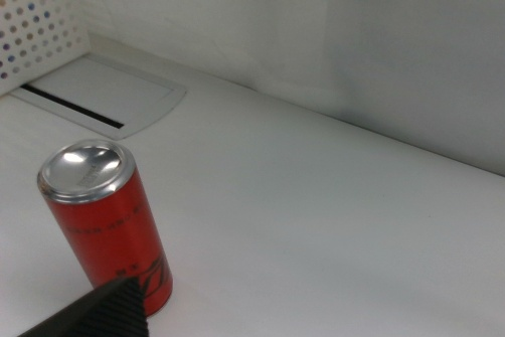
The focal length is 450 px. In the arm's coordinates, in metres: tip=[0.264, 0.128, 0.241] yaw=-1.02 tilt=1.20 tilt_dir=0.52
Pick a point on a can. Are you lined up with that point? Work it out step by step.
Can: pixel (106, 226)
Going straight down, the gripper lands: below the image
Offset right in the image: about -0.133 m
Offset up in the image: about 0.126 m
Image right, in the arm's axes = (cos(yaw), sin(yaw)) = (cos(-1.02), sin(-1.02)) = (0.523, -0.852)
Image up, in the arm's axes = (-sin(yaw), cos(yaw)) = (0.852, 0.523)
Move = offset right * image right + offset up * image up = -0.133 * (0.523, -0.852) + 0.126 * (0.852, 0.523) = (0.038, 0.179) m
New position = tip + move = (0.264, 0.128) + (0.038, 0.179) = (0.302, 0.307) m
Distance to move = sqrt(0.038^2 + 0.179^2) = 0.183 m
Lined up (within 0.02 m)? 0.183 >= 0.02, so no
